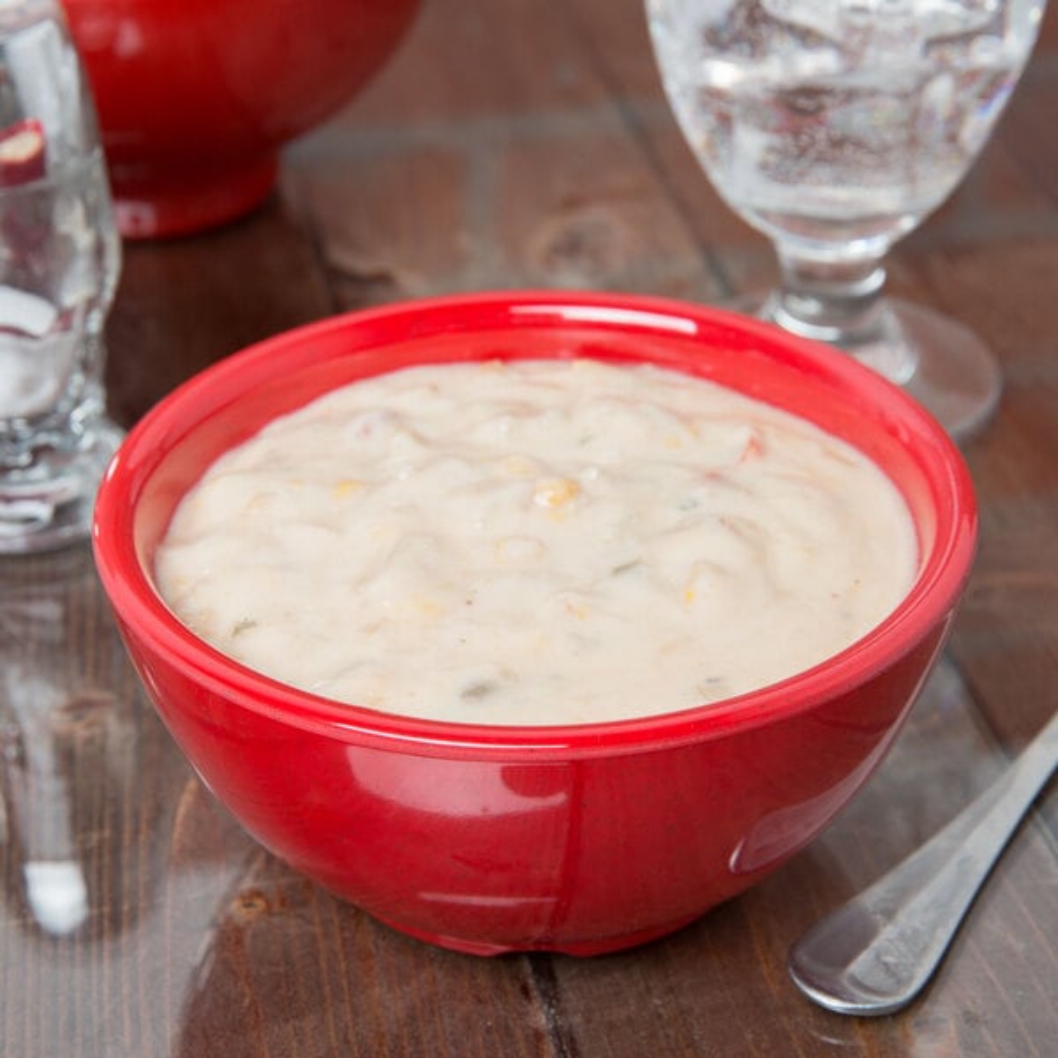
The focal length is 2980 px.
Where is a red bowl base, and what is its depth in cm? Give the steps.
Position in the image: (189, 196)
Edge pixels: (115, 212), (274, 180)
Apparent size = sqrt((274 - 115)**2 + (212 - 180)**2) = 162 px
True size ~ 3.3 cm
Distance from the camera = focal length * true size / apparent size = 2980 * 3.3 / 162 = 60.7 cm
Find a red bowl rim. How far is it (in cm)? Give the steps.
Position in the image: (581, 736)
Edge pixels: (94, 545), (976, 531)
Apparent size = sqrt((976 - 94)**2 + (545 - 531)**2) = 882 px
True size ~ 11.5 cm
Distance from the camera = focal length * true size / apparent size = 2980 * 11.5 / 882 = 38.9 cm
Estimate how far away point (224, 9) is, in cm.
56.1
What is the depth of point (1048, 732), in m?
0.446
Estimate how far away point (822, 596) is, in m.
0.401
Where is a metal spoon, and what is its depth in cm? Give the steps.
Position in the image: (917, 901)
Edge pixels: (822, 1004), (1055, 715)
Apparent size = sqrt((1055 - 822)**2 + (1004 - 715)**2) = 371 px
True size ~ 5.1 cm
Distance from the camera = focal length * true size / apparent size = 2980 * 5.1 / 371 = 41.0 cm
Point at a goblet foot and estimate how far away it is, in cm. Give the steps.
Position in the image: (914, 357)
Edge pixels: (741, 300), (998, 395)
Apparent size = sqrt((998 - 741)**2 + (395 - 300)**2) = 274 px
True size ~ 5.1 cm
Distance from the camera = focal length * true size / apparent size = 2980 * 5.1 / 274 = 55.5 cm
